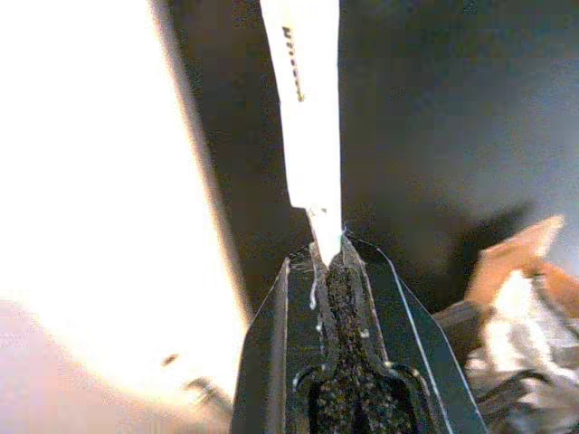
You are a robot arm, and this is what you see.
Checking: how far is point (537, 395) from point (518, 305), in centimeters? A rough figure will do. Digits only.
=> 9
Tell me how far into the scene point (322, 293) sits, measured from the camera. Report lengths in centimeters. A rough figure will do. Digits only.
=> 8
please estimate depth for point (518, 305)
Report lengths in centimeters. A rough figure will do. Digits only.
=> 42
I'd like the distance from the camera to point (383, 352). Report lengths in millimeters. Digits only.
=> 62
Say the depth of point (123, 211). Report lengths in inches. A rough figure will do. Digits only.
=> 12
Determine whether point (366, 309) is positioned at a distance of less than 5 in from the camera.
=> yes
